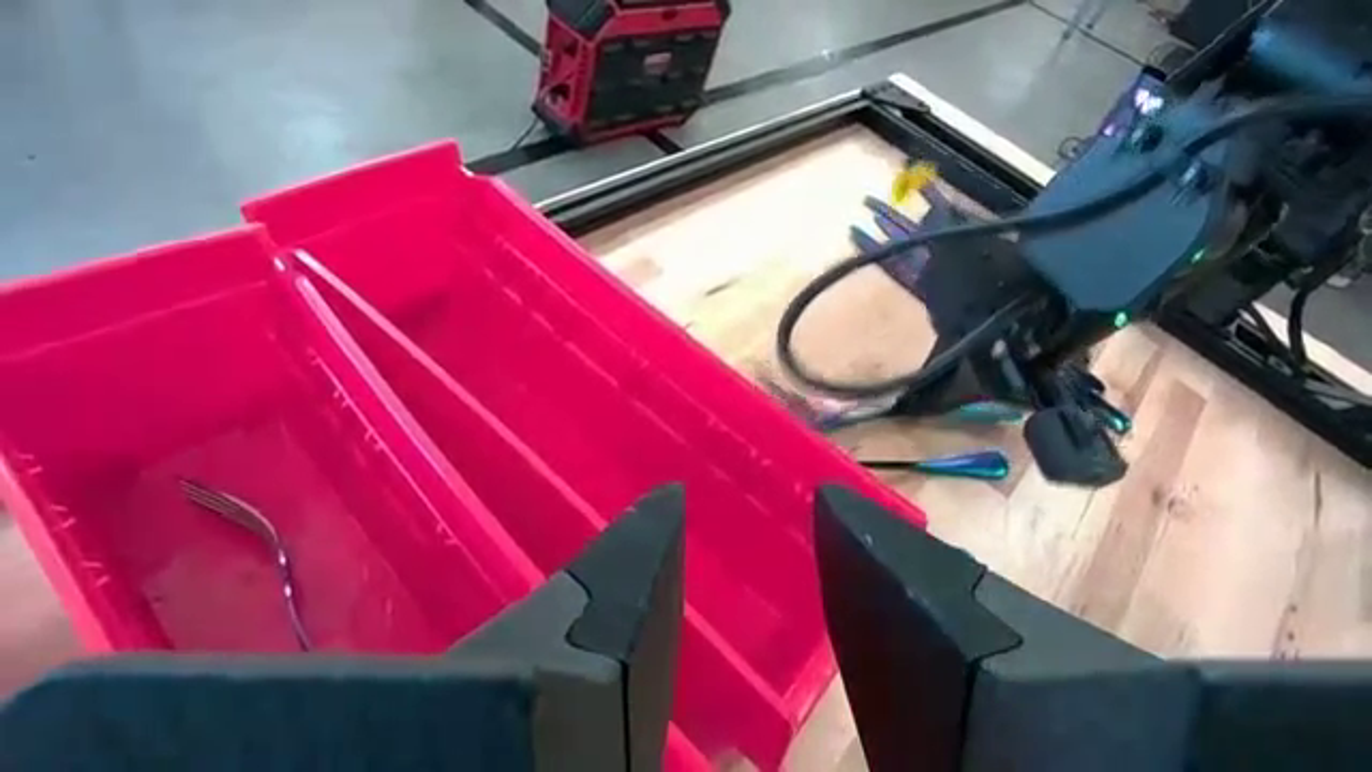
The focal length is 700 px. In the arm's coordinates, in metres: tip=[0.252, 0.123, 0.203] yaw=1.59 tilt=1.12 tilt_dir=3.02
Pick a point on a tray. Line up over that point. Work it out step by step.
Tray: pixel (708, 464)
Where the gripper would land: below the image
Offset right in the image ≈ 0.044 m
Offset up in the image ≈ 0.137 m
Image right, in the arm's axes = (cos(yaw), sin(yaw)) = (cos(1.59), sin(1.59)) = (-0.019, 1.000)
Image up, in the arm's axes = (-sin(yaw), cos(yaw)) = (-1.000, -0.019)
Move = offset right × image right + offset up × image up = 0.044 × (-0.019, 1.000) + 0.137 × (-1.000, -0.019) = (-0.138, 0.041) m
Target = tip + move = (0.252, 0.123) + (-0.138, 0.041) = (0.114, 0.164) m
Distance to move = √((-0.138)² + 0.041²) = 0.144 m
Lined up already (within 0.02 m)? 0.144 ≥ 0.02, so no
